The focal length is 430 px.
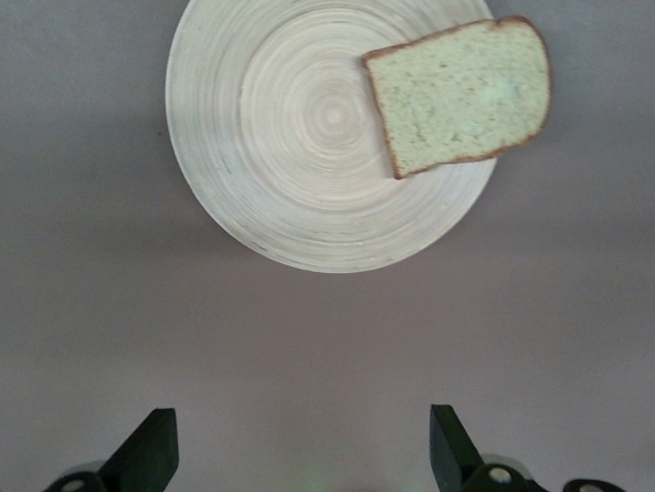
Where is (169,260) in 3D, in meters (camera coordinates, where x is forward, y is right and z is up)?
(0.478, -0.176, -0.016)

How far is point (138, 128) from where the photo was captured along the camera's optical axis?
425mm

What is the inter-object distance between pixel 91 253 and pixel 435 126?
15.23 inches

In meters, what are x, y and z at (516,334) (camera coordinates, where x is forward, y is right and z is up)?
(0.511, 0.228, -0.107)

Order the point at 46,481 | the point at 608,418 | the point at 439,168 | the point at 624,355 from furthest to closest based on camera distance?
the point at 46,481, the point at 608,418, the point at 624,355, the point at 439,168

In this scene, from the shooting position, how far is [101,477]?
0.112 meters

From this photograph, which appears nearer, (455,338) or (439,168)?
(439,168)

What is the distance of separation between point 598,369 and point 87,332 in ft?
2.078

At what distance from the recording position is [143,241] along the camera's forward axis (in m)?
0.469

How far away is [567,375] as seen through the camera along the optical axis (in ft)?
1.752

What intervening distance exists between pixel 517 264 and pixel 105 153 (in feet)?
1.488

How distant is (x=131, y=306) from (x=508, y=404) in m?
0.488

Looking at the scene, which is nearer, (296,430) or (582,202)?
(582,202)

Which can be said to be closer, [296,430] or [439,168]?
[439,168]

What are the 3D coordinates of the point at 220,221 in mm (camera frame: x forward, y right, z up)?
(430, -107, 24)

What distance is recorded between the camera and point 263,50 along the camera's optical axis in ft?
1.258

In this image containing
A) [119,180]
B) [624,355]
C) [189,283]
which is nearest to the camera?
[119,180]

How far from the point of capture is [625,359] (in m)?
0.524

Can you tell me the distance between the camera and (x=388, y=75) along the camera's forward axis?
372 mm

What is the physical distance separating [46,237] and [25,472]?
1.251ft

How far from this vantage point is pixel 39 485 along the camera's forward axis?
61.7 centimetres

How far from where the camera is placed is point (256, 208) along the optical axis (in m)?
0.434

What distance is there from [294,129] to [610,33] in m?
0.302
